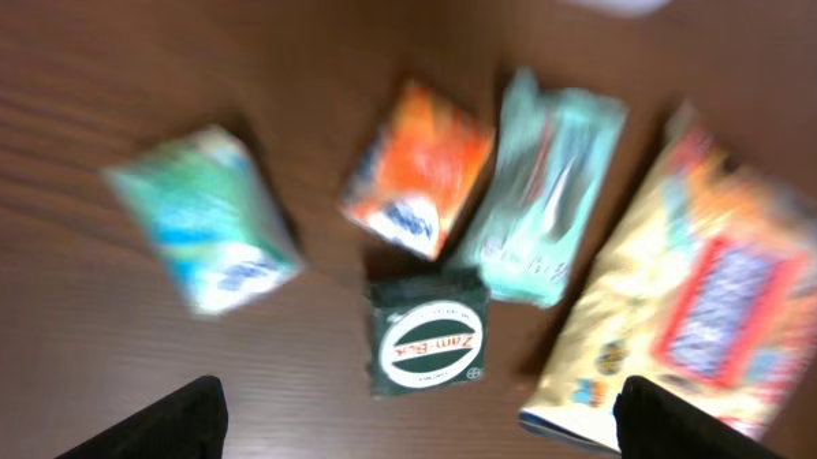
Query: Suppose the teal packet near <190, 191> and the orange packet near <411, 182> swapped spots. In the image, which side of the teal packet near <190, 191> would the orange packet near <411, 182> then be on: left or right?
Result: left
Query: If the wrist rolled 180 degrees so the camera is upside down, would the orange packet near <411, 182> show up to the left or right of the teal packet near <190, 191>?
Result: left
